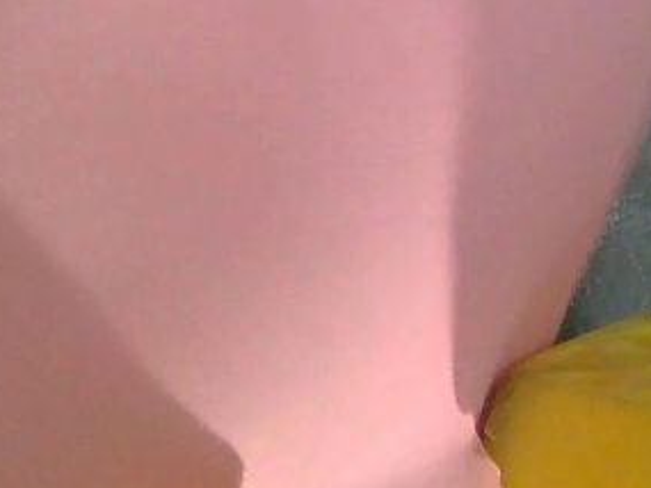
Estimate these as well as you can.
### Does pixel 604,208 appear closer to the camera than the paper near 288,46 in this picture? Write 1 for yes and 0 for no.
0

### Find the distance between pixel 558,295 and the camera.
Estimated at 14.3 cm.

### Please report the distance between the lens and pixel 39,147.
Looks like 7.7 cm.

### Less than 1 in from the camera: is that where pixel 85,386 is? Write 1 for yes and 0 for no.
0

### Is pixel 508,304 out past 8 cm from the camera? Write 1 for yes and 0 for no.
1

